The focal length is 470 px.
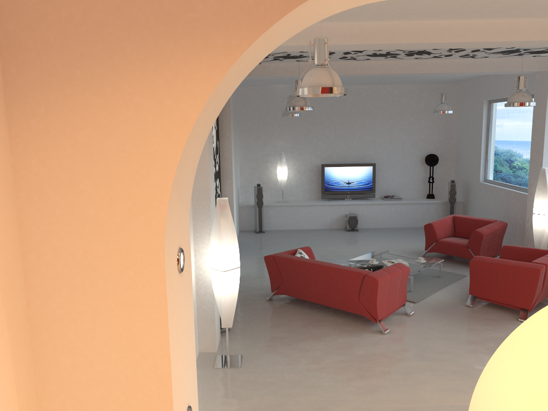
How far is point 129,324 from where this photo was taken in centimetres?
170

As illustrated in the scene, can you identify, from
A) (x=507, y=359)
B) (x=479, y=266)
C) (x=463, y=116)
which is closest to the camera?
(x=507, y=359)

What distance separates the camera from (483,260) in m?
6.39

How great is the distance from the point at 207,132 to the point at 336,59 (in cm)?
575

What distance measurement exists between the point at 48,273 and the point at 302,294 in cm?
503

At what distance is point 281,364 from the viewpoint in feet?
16.5

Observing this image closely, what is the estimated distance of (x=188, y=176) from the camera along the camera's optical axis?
1.92 meters

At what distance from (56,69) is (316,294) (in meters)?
5.16

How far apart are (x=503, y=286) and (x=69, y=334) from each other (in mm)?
5902

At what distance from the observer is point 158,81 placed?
1.57 m

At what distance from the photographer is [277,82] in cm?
1074

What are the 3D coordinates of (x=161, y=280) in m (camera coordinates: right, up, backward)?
(-0.40, -0.26, -1.67)

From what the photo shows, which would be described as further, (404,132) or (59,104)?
(404,132)

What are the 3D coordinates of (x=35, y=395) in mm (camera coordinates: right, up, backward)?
(-873, -693, -1734)

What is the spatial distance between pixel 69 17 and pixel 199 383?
394 cm

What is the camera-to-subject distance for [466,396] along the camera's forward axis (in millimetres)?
4368

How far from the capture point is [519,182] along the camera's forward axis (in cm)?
918

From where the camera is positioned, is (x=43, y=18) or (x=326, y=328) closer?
(x=43, y=18)

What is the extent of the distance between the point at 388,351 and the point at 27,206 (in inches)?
178

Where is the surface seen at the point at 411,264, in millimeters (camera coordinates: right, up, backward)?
(2186, -942, -7556)

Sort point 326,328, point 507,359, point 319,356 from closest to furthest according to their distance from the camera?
point 507,359, point 319,356, point 326,328

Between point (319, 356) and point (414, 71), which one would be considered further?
point (414, 71)

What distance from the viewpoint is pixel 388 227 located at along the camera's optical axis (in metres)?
11.7
